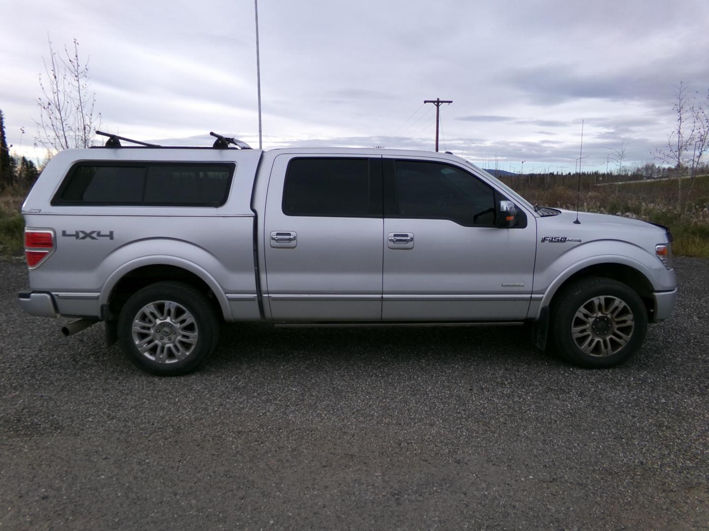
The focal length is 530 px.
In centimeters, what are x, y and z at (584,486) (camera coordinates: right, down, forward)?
(131, 126, 304)

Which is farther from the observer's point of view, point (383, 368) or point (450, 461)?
point (383, 368)

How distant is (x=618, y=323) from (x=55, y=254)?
16.1 feet

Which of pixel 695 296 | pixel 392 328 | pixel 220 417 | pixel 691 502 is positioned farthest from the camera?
pixel 695 296

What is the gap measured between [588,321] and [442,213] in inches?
63.8

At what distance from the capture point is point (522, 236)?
4664 millimetres

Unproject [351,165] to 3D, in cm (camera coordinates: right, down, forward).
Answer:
(-3, -90, 480)

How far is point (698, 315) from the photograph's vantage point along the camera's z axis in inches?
262

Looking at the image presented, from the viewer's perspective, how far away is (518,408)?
4051 millimetres

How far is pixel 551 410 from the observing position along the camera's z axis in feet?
13.2

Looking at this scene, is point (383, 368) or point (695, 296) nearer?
point (383, 368)

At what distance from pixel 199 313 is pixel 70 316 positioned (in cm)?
113

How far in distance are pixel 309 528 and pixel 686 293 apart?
728 cm

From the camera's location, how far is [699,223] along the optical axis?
40.2 ft

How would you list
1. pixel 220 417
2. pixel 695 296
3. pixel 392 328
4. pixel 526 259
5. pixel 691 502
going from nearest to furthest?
pixel 691 502
pixel 220 417
pixel 526 259
pixel 392 328
pixel 695 296

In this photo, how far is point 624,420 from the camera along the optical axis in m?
3.85

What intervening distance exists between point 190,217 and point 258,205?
58 centimetres

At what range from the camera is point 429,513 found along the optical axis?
2807 millimetres

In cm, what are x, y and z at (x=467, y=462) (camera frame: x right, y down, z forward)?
(70, 122, 330)

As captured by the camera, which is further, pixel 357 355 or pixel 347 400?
pixel 357 355

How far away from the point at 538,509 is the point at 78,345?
4.77 m

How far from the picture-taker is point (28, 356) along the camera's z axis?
5.25 m

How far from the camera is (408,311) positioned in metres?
4.73
